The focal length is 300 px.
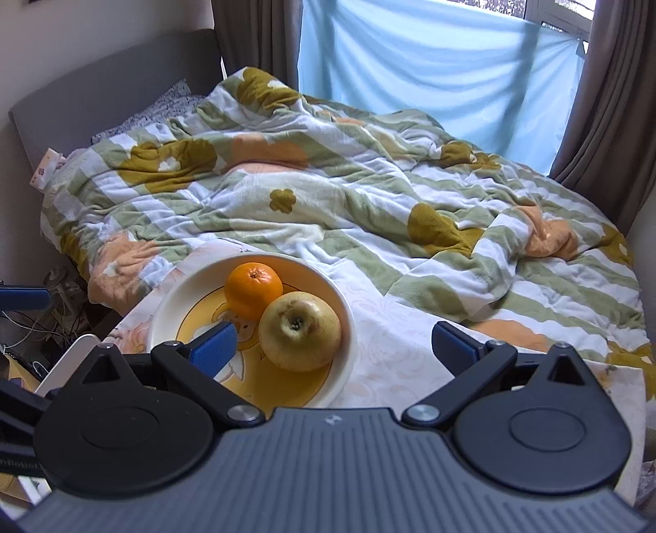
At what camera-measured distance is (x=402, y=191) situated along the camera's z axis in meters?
0.717

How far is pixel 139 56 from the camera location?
0.889 meters

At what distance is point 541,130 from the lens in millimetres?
1042

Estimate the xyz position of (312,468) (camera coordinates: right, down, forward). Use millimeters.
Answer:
(-3, 37, 42)

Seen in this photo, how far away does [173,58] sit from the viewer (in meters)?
1.036

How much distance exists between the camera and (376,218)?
0.675m

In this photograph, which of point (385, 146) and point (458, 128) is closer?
point (385, 146)

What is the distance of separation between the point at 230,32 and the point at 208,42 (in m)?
0.120

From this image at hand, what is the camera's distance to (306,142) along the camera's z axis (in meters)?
0.807

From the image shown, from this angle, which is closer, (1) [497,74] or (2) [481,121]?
(1) [497,74]

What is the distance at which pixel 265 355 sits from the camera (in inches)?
10.65

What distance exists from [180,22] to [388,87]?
104.9cm

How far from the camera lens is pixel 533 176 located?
926 mm

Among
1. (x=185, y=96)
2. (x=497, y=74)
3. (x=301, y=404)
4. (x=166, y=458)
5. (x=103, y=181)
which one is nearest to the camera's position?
(x=166, y=458)

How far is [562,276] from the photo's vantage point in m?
0.609

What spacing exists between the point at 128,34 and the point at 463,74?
4.690ft

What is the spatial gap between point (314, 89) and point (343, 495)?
162.4 centimetres

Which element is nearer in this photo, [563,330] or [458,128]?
[563,330]

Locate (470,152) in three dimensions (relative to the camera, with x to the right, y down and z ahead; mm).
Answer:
(497, -353, 972)

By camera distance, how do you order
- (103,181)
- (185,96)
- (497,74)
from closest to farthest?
1. (103,181)
2. (497,74)
3. (185,96)

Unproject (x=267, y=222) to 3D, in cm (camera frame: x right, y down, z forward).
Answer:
(-14.6, -6.5, 68.1)

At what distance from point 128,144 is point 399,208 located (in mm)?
817

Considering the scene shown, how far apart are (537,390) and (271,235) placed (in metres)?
0.630
